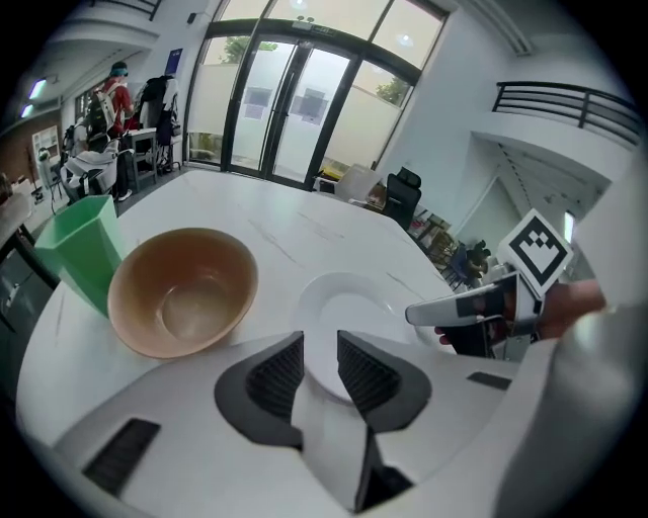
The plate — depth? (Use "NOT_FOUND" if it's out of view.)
Maybe 18.4 centimetres.

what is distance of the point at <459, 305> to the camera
Close to 11.8 centimetres.

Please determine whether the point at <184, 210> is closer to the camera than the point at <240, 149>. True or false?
True

